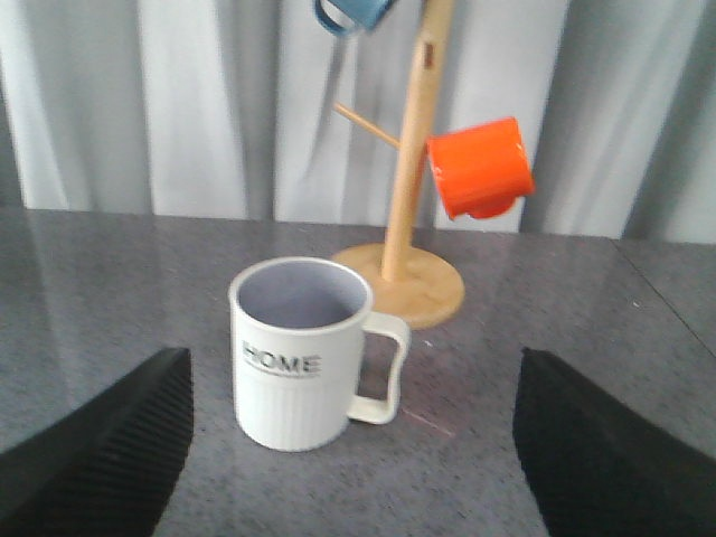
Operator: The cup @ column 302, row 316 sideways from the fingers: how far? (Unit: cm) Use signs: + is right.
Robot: -4.0
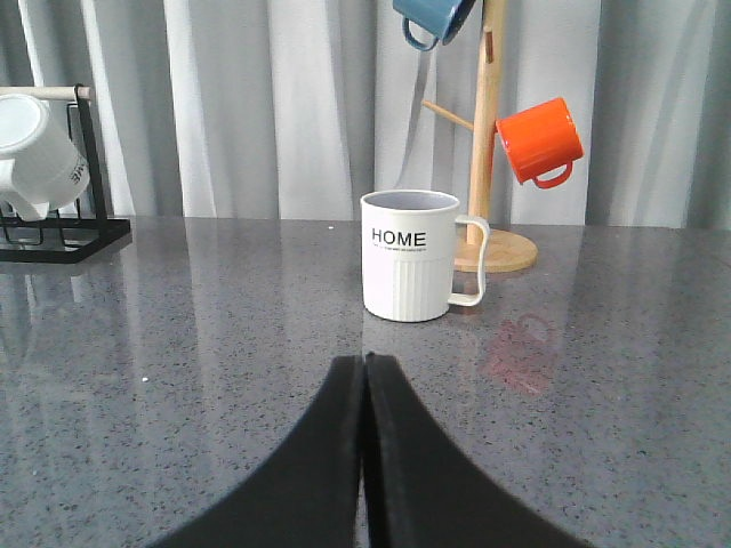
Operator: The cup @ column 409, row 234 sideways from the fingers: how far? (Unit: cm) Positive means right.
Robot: +3.2
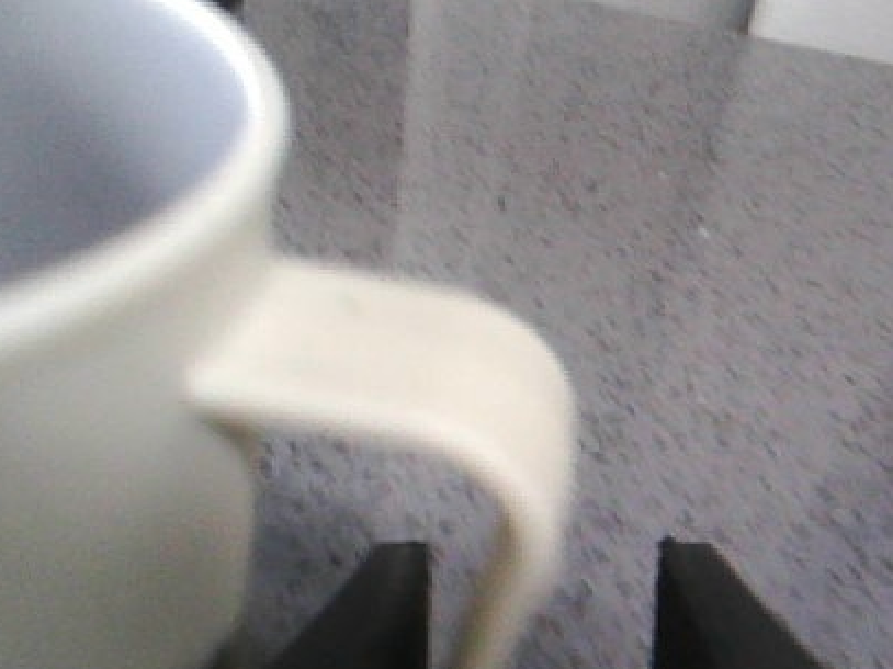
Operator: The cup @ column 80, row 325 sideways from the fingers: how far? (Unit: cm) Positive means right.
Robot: -2.8
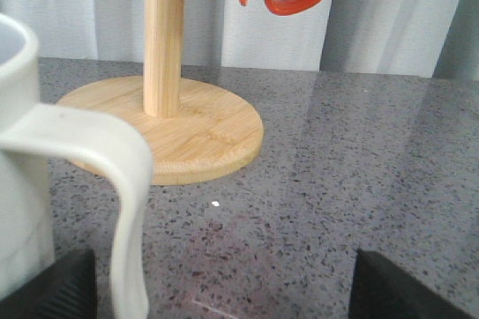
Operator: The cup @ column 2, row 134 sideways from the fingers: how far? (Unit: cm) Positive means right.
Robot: -4.6
